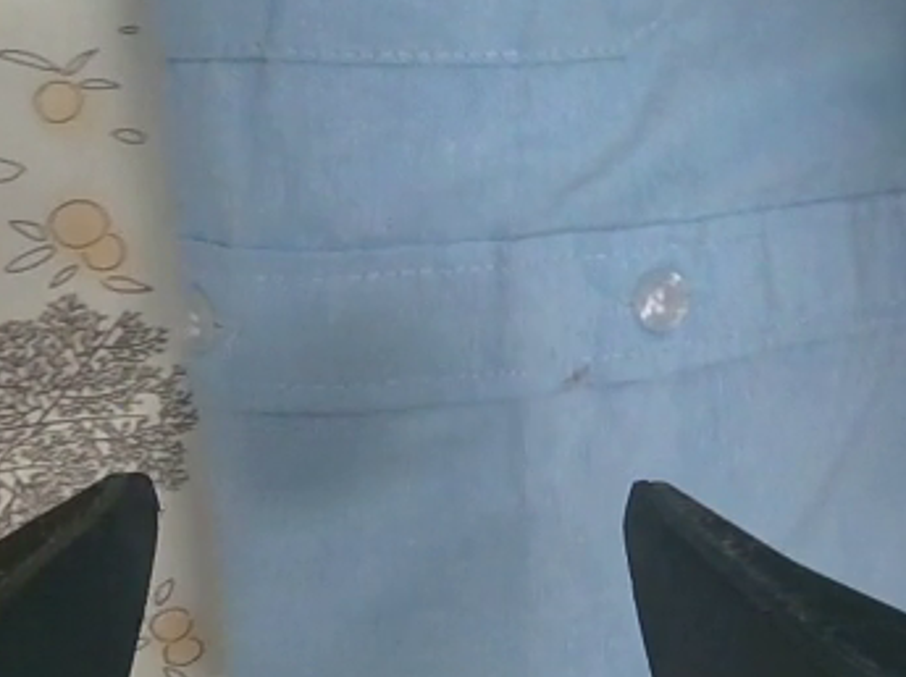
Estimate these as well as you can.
Prompt: Hey, is the button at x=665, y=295 more than 6.3 centimetres away from the gripper's fingertips if you measure in a straight line?
Response: yes

Prompt: For avoiding the blue cloth at x=550, y=27, which lateral direction is correct for the gripper?
Response: left

Prompt: Would a 20 centimetres advance of the gripper push its fingertips past the spot where they're even with the blue cloth at x=550, y=27?
Response: yes

Prompt: To reach the blue cloth at x=550, y=27, which vertical direction in the picture must the button travel?
Response: up

